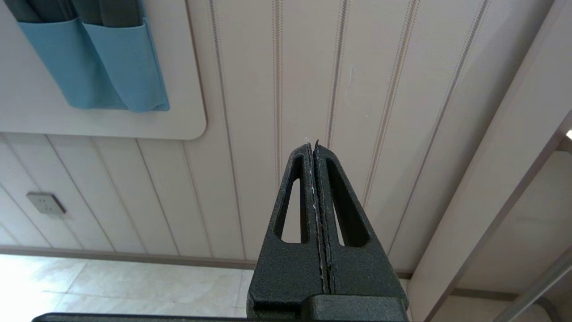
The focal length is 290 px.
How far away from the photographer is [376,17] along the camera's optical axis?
544 mm

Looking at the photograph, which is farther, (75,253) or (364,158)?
(75,253)

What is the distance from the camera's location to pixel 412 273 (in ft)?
3.54

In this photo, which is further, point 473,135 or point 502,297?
point 502,297

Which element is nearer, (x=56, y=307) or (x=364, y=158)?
(x=364, y=158)

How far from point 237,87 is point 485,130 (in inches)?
23.61

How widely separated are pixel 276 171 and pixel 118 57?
443mm

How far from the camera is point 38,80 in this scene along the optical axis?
2.045ft

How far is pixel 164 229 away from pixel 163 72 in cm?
57.8

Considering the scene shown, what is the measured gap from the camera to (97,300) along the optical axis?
39.98 inches

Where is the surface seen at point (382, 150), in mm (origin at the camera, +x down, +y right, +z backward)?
(-44, 247, -740)

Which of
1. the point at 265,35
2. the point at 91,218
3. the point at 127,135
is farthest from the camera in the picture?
the point at 91,218

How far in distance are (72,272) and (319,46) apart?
1.21 meters

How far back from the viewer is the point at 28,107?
669mm

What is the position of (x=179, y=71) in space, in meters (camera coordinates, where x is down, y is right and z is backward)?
(-0.200, -0.221, -0.601)

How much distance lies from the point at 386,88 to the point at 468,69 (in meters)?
0.17

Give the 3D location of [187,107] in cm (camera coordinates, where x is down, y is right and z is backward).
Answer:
(-13.7, -22.2, -65.3)

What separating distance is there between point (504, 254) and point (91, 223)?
1.33m

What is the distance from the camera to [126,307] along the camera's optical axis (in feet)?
3.23

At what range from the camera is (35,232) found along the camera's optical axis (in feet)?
3.48

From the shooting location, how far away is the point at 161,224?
0.97 metres

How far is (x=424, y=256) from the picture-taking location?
3.042 feet

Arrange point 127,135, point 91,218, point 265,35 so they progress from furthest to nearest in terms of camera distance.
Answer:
1. point 91,218
2. point 127,135
3. point 265,35
